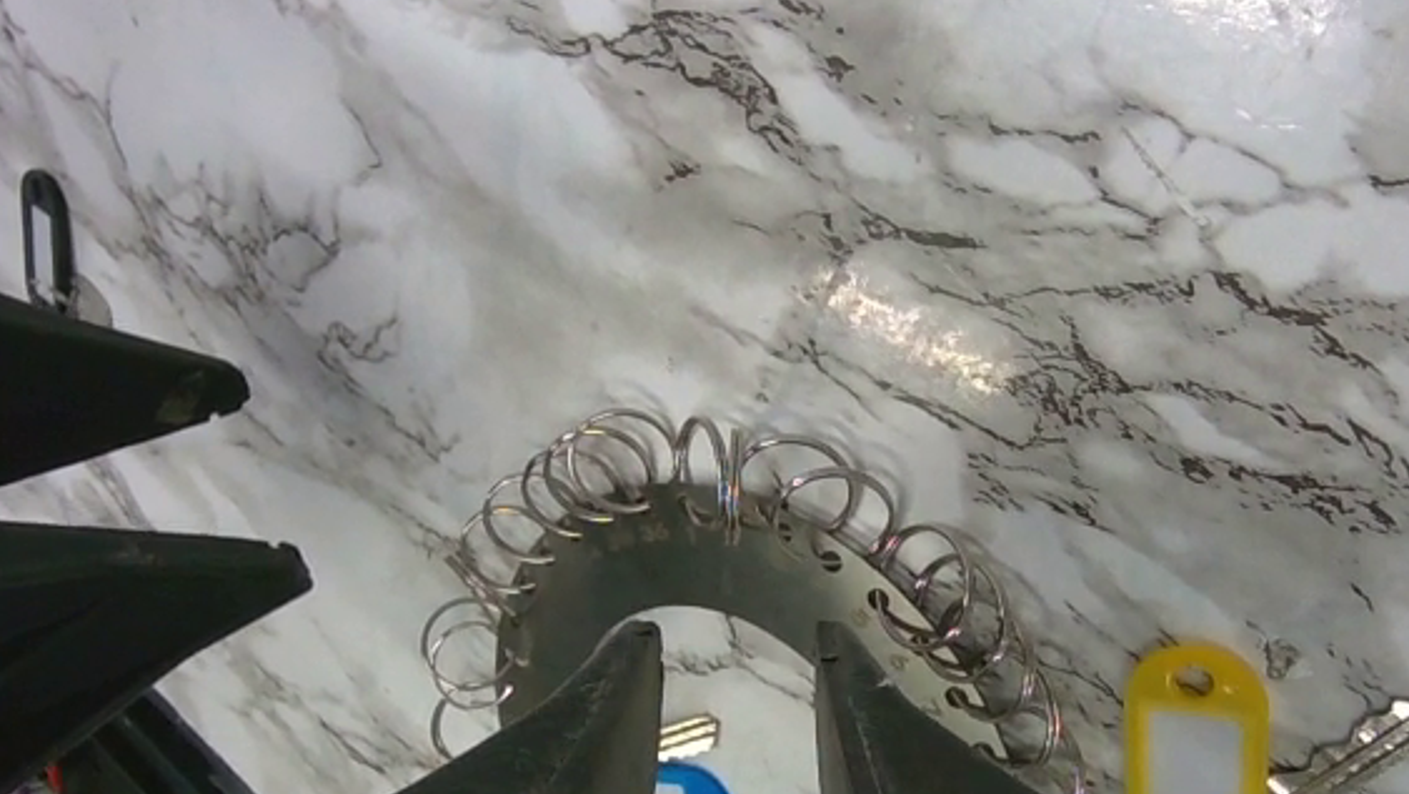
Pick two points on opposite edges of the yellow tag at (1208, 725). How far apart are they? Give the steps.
Real size ≈ 2.2 cm
Opposite edges: (1124, 725), (1267, 725)
Apparent size = 1267 − 1124 = 143 px
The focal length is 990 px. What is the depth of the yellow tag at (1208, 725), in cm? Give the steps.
Distance from the camera = focal length × real size ÷ apparent size = 990 × 2.2 ÷ 143 = 15.2 cm
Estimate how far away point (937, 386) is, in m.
0.169
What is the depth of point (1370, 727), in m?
0.150
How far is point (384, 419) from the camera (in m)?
0.250
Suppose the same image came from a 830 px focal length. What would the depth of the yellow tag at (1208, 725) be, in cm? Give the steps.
Distance from the camera = focal length × real size ÷ apparent size = 830 × 2.2 ÷ 143 = 12.8 cm
